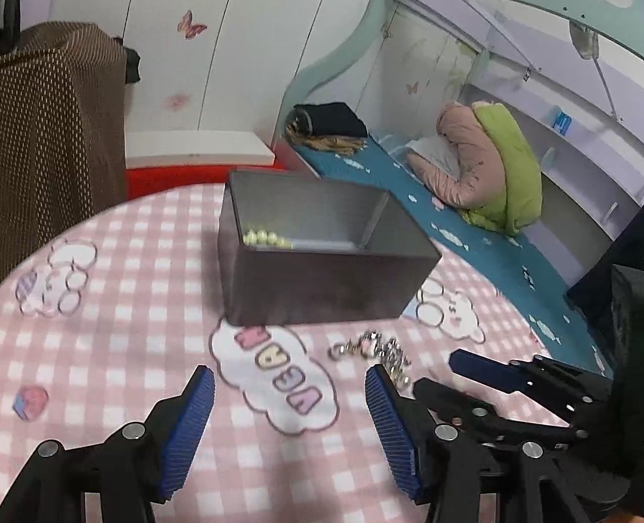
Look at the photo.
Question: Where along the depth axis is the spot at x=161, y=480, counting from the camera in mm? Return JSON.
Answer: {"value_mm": 54}

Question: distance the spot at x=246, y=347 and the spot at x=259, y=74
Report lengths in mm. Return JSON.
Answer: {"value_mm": 1429}

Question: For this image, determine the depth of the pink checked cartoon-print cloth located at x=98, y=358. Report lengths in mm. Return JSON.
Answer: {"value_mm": 146}

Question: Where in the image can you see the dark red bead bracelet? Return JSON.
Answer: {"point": null}

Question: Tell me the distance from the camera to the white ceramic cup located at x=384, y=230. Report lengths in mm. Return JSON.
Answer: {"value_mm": null}

